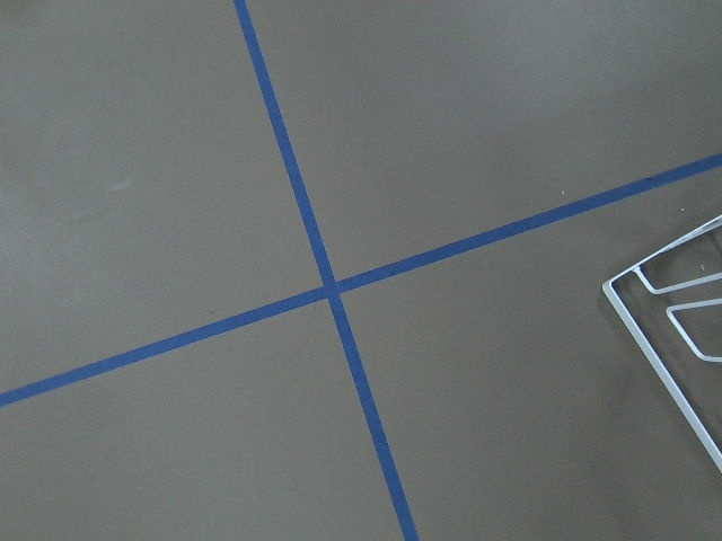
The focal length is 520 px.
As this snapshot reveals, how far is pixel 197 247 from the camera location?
43.2 cm

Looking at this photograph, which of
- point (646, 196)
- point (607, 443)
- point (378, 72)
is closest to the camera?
point (607, 443)

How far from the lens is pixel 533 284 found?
0.408 metres

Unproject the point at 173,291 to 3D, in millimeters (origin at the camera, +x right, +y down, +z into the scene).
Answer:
(-153, 15, 426)

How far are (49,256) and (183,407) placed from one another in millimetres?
173

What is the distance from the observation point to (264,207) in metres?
0.434

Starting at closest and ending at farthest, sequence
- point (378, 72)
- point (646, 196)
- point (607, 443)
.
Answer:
point (607, 443) → point (646, 196) → point (378, 72)

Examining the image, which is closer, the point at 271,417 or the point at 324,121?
the point at 271,417

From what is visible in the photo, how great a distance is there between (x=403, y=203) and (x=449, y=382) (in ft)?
0.482

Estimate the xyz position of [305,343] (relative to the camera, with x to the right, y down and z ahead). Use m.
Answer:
(-0.044, 0.056, 0.412)

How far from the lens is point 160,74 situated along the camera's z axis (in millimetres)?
462

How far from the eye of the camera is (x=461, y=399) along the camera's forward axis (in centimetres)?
39.7

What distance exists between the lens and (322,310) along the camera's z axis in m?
0.416

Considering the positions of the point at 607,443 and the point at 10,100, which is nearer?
the point at 607,443

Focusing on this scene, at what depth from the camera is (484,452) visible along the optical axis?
389 mm

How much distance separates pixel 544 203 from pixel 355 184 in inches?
6.00

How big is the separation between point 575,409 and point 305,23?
0.391 metres

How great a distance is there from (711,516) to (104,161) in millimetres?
549

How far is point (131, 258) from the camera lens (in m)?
0.433

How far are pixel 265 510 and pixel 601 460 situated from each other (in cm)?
25.1

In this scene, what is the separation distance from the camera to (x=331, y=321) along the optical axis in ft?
1.357

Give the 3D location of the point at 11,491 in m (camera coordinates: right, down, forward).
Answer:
(-0.273, 0.172, 0.407)

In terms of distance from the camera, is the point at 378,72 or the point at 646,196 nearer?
the point at 646,196
